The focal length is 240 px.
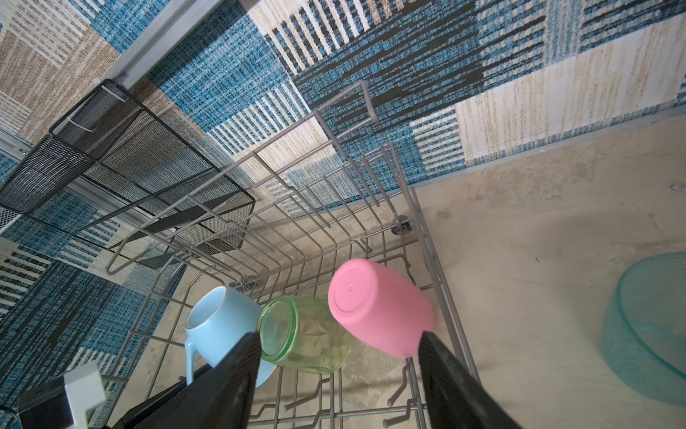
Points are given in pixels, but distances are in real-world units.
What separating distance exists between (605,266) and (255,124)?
1.707 feet

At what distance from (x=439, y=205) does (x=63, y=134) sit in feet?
2.305

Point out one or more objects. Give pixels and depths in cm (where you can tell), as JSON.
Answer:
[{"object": "teal cup", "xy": [649, 326]}, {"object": "pink cup", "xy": [379, 309], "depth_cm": 20.4}]

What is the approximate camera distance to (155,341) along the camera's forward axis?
0.601 metres

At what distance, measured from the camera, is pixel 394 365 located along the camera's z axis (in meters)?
0.305

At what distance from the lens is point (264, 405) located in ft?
1.179

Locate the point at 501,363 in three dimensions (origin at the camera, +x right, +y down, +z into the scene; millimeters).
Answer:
(172, 151, 256)

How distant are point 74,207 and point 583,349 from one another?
99.0cm

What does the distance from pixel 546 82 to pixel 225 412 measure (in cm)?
46.7

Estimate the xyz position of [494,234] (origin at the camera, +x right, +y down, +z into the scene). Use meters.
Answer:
(0.215, 0.029, 0.334)

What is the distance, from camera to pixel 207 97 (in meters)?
0.414

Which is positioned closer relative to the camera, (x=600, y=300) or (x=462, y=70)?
(x=600, y=300)

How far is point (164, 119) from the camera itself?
1.495 ft

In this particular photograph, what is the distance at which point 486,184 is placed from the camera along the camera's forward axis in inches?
15.10

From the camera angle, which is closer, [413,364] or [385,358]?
[413,364]

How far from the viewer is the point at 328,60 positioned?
1.145ft

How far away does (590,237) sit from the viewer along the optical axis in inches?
10.96

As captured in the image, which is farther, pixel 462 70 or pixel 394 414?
pixel 462 70
